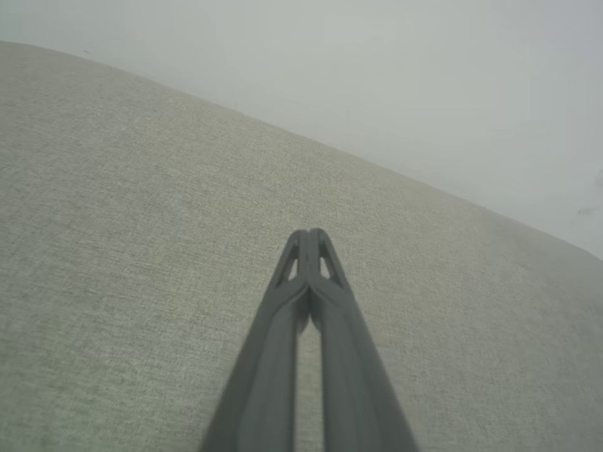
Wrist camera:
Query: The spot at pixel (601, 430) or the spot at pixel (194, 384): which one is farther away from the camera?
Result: spot at pixel (601, 430)
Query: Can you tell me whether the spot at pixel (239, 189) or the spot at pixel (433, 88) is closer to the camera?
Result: spot at pixel (239, 189)
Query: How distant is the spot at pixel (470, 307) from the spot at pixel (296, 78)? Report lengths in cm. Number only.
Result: 47.5
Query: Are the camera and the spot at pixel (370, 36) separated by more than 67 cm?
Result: Nope.
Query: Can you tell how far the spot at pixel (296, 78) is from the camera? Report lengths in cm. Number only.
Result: 55.3
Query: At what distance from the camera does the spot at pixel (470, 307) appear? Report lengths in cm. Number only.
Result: 27.0
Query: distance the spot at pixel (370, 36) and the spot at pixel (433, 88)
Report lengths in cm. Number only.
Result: 15.1
